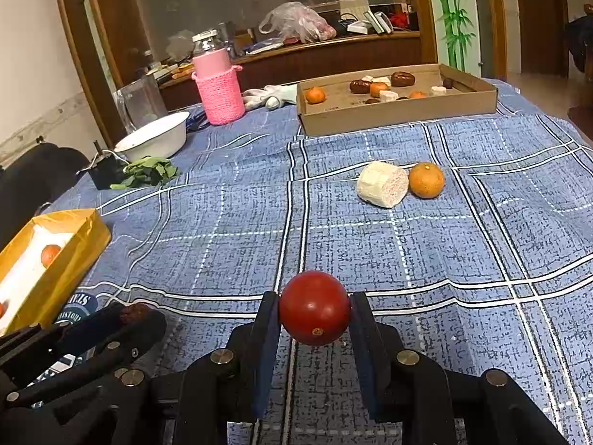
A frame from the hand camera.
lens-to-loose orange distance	228 mm
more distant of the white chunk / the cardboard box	the cardboard box
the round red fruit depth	103 mm
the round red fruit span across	26 mm
